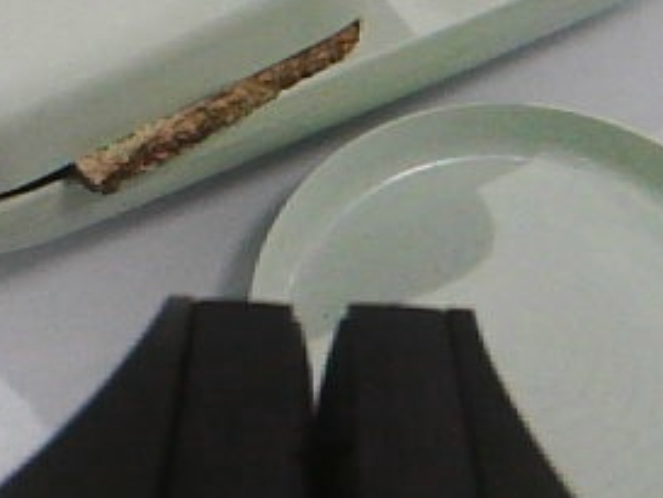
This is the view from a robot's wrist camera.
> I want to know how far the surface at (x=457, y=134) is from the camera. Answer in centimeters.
43.9 centimeters
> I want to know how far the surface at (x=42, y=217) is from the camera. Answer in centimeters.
37.4 centimeters
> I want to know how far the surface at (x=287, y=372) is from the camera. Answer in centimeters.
10.4 centimeters
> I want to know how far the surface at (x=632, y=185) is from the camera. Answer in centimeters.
43.7 centimeters
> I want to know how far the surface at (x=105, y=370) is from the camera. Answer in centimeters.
40.1 centimeters
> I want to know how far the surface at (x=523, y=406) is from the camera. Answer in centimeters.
39.3 centimeters
